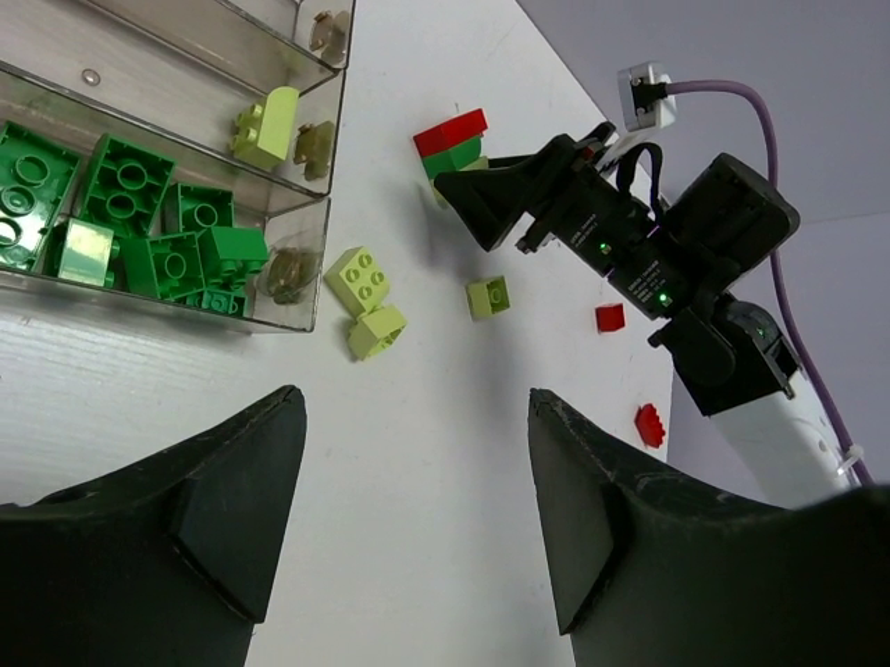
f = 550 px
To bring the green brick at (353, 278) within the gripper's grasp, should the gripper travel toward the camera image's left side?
yes
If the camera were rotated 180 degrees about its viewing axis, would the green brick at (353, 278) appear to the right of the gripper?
yes
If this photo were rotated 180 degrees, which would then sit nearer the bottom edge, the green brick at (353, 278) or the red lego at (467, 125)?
the red lego
